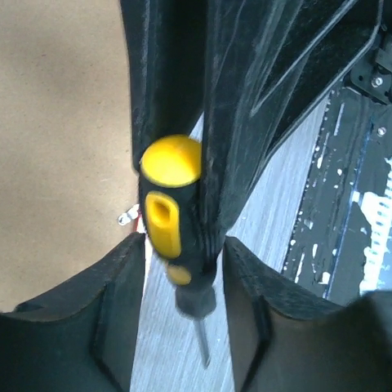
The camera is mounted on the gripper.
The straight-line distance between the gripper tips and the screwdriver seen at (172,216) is 4.6 centimetres.
